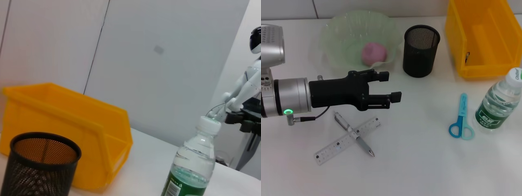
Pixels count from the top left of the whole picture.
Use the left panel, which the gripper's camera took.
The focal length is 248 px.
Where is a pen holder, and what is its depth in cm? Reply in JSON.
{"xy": [41, 167], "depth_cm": 26.4}
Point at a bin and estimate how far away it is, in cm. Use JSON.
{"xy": [69, 123], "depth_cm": 39.1}
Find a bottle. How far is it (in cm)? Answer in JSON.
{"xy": [192, 163], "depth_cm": 35.2}
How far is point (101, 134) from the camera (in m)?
0.38
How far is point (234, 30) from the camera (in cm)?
71.8
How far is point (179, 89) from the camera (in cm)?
77.2
